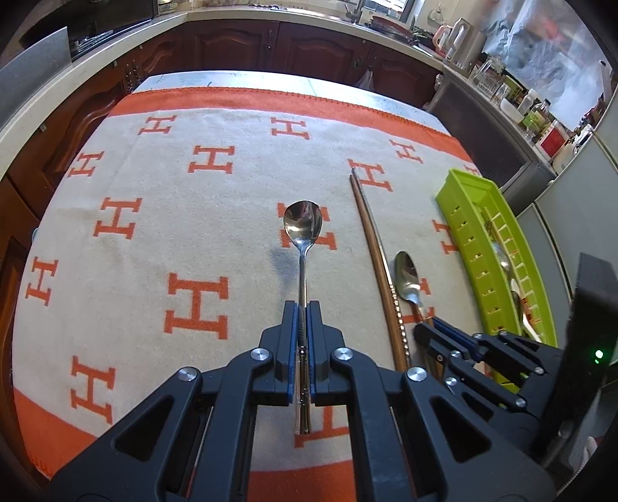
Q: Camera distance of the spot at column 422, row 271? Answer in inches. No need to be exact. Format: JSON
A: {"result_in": 8}
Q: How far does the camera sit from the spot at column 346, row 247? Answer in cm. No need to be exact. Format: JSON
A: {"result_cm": 20}
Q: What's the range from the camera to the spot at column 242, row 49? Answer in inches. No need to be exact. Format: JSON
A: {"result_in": 25}
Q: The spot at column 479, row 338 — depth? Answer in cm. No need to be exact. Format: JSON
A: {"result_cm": 13}
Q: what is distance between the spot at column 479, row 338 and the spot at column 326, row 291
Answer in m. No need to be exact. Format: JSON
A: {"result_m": 0.13}
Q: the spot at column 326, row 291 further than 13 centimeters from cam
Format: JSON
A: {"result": true}
